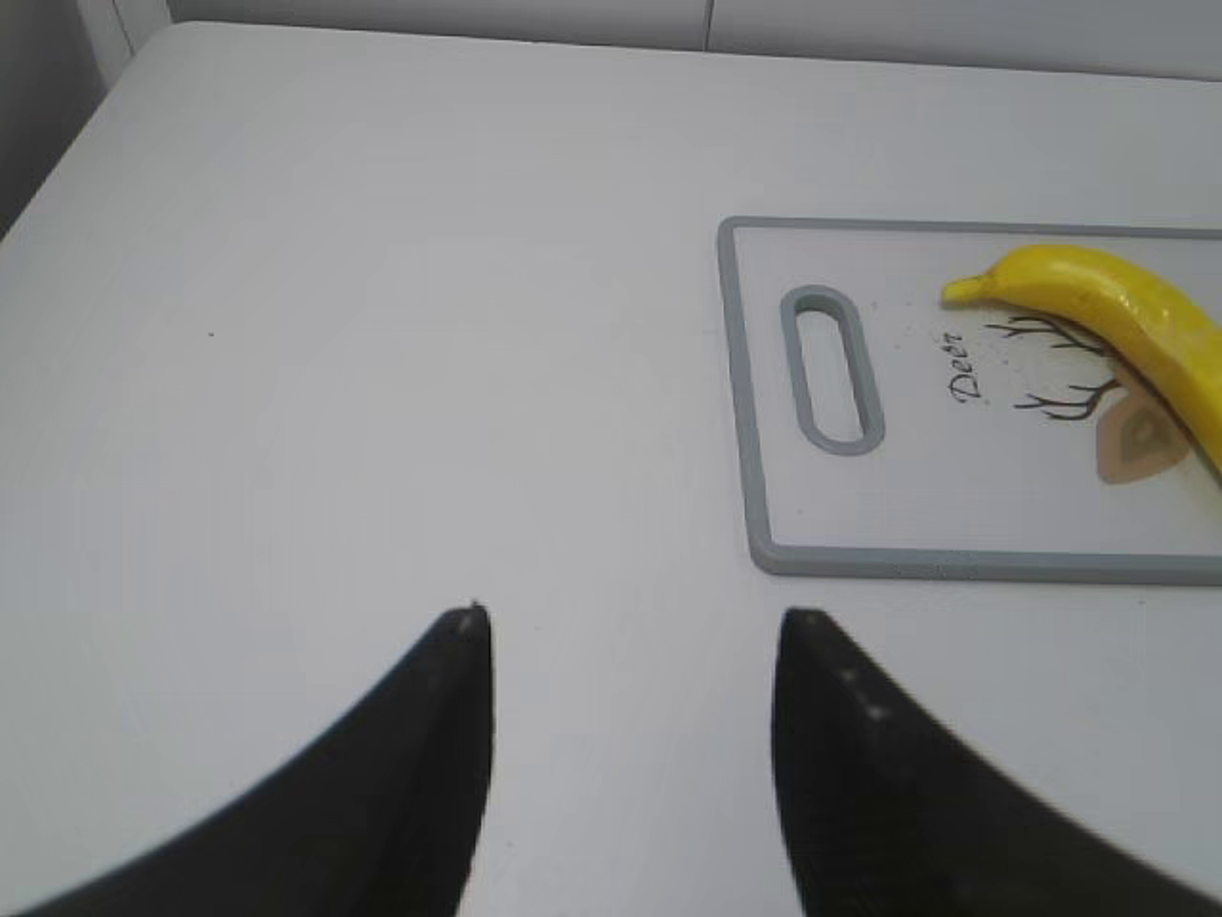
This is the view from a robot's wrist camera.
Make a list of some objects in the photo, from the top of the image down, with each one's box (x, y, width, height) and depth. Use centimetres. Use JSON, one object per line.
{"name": "white cutting board", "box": [720, 218, 502, 365], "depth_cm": 42.5}
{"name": "yellow banana", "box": [941, 245, 281, 227], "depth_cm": 44.1}

